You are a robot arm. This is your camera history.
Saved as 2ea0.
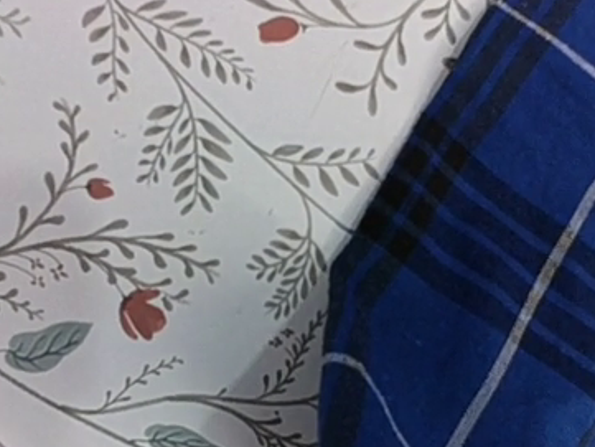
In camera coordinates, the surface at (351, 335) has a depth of 14.0 centimeters.
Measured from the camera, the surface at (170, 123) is 13.5 centimeters away.
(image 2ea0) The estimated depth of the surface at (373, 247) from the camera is 14.4 centimeters.
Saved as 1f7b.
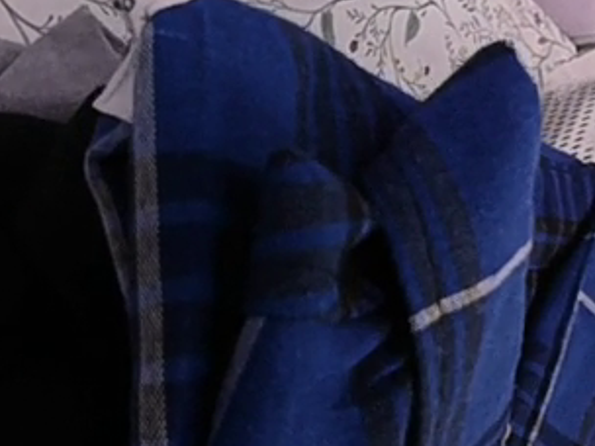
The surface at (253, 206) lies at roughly 10.3 centimeters from the camera.
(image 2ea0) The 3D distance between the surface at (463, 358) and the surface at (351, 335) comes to 3.0 centimeters.
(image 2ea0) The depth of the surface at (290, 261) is 14.2 centimeters.
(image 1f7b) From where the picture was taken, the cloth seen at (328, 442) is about 9.3 centimeters away.
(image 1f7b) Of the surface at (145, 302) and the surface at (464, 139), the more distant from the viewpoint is the surface at (464, 139).
